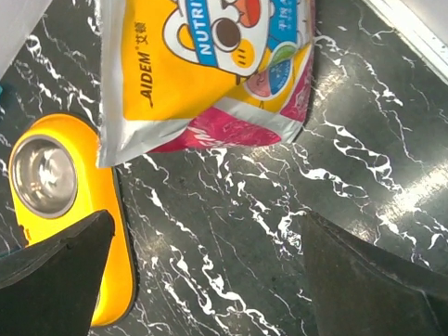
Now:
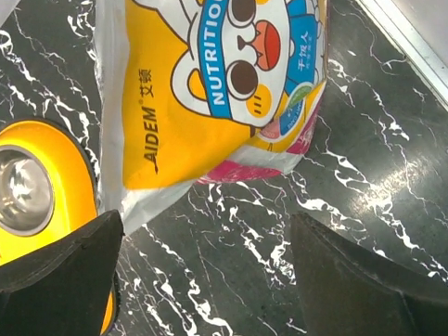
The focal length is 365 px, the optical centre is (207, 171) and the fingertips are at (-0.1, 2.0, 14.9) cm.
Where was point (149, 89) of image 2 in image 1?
[144, 38]
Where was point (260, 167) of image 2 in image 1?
[255, 125]
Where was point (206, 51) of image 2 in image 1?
[193, 9]
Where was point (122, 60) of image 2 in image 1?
[119, 14]
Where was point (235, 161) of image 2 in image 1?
[228, 113]
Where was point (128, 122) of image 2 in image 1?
[126, 63]
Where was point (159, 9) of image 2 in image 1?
out of view
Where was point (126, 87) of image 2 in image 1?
[124, 36]
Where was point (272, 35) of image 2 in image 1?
out of view
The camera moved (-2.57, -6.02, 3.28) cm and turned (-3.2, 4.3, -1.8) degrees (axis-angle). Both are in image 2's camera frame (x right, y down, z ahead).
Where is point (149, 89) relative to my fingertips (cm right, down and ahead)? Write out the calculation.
Same point in image 1: (144, 38)
Lens distortion: small
With the camera's turn undone = (144, 38) rotated by (3.2, -4.3, 1.8) degrees = (118, 10)
Shift in y = 10 - 89 = -79 px
Pixels from centre = 10 - 171 = -161 px
Depth = (focal length × move down - pixels from centre × move ahead) / shift = (365 × (-6.02) - (-161) × 3.28) / (-79) = (-2197.3 - (-528.08)) / (-79) = -1669.22 / (-79) = 21.1 cm
Right of the camera = (x - centre x) × depth / focal length = (149 - 207) × 21.1 / 365 = -3.4 cm
Down from the camera = (y - centre y) × depth / focal length = (89 - 171) × 21.1 / 365 = -4.7 cm
Offset = (right, down, depth) - fingertips = (-3.4, -4.7, 21.1) - (-0.1, 2.0, 14.9) = (-3.3, -6.7, 6.2) cm
If I closed now, would that point be between the fingertips? no
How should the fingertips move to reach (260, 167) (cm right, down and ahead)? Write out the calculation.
Same point in image 1: (255, 125)
Lens distortion: small
With the camera's turn undone = (255, 125) rotated by (3.2, -4.3, 1.8) degrees = (229, 106)
Shift in y = 106 - 167 = -61 px
Pixels from centre = 106 - 171 = -65 px
Depth = (focal length × move down - pixels from centre × move ahead) / shift = (365 × (-6.02) - (-65) × 3.28) / (-61) = (-2197.3 - (-213.2)) / (-61) = -1984.1 / (-61) = 32.5 cm
Right of the camera = (x - centre x) × depth / focal length = (260 - 207) × 32.5 / 365 = 4.7 cm
Down from the camera = (y - centre y) × depth / focal length = (167 - 171) × 32.5 / 365 = -0.4 cm
Offset = (right, down, depth) - fingertips = (4.7, -0.4, 32.5) - (-0.1, 2.0, 14.9) = (4.8, -2.4, 17.6) cm
If I closed now, would that point be between the fingertips? no
